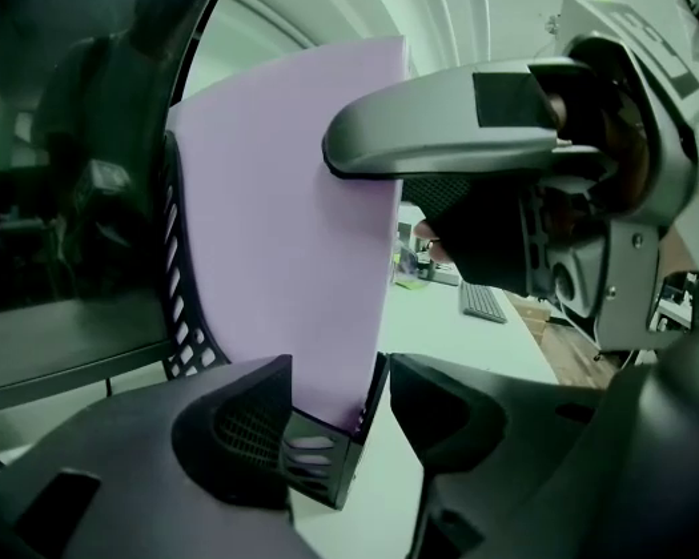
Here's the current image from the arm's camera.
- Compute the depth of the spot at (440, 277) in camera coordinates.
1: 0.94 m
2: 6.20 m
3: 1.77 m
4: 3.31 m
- 1
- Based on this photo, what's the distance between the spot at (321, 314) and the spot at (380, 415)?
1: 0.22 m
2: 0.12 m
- 1
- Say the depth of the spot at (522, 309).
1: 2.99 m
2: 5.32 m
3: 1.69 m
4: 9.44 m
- 3
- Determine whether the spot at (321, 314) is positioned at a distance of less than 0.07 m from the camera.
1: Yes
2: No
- 2
